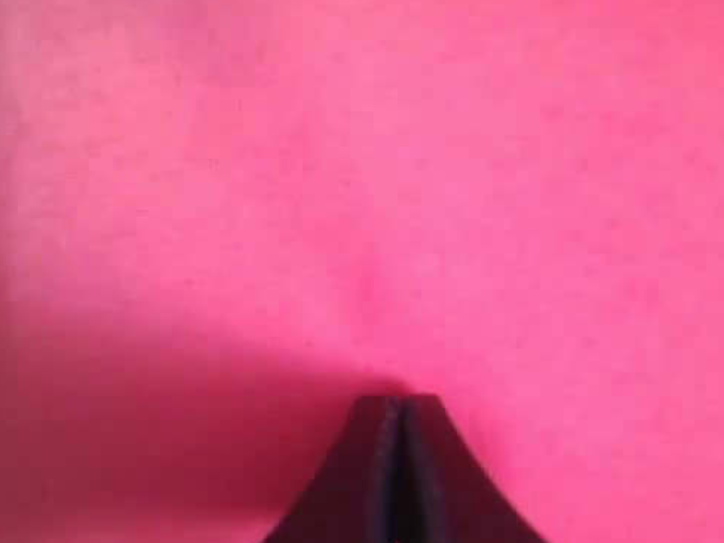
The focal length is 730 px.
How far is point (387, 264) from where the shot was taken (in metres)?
0.114

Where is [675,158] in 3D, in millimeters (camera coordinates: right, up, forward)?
(50, 18, 114)

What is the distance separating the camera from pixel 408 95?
109 millimetres

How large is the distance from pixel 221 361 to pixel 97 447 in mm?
23

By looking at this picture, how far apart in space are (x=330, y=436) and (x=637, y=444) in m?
0.051

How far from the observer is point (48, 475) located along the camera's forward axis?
116mm

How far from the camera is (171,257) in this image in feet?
0.366

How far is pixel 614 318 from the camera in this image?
0.387 feet

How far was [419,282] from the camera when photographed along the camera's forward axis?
115mm

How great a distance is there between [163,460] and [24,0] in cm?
7.0

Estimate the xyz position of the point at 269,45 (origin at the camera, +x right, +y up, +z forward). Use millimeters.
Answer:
(-13, 33, 107)

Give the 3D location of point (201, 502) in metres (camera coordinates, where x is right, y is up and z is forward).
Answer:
(-0.025, -0.036, 0.119)

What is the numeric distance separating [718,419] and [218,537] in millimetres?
85

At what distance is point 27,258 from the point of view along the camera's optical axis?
110 mm

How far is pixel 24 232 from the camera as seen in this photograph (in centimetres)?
10.9

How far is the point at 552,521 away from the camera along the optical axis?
12.4 centimetres

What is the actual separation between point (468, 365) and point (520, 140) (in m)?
0.037
